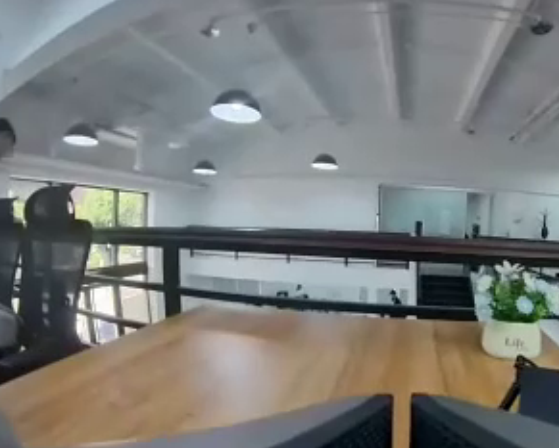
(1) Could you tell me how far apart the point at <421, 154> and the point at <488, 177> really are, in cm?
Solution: 136.5 centimeters
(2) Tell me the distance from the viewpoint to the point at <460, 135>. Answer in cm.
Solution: 467.9 centimeters
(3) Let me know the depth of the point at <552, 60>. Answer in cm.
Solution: 229.0 centimeters
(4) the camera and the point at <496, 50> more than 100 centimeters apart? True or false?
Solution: True
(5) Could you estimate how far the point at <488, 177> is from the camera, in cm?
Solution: 436.4 centimeters
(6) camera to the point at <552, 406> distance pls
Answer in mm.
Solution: 165 millimeters
